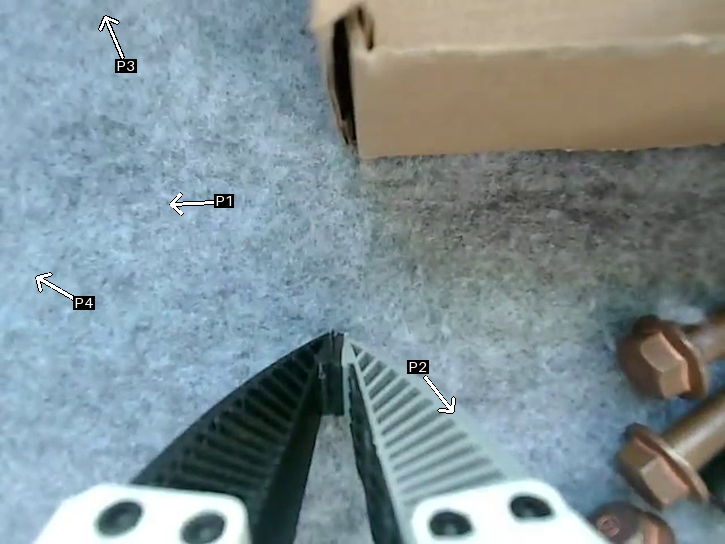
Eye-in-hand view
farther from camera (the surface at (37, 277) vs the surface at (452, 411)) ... the surface at (37, 277)
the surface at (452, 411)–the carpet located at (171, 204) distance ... 8 cm
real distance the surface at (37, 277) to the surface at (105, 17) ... 6 cm
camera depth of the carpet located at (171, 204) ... 12 cm
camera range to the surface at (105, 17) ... 12 cm
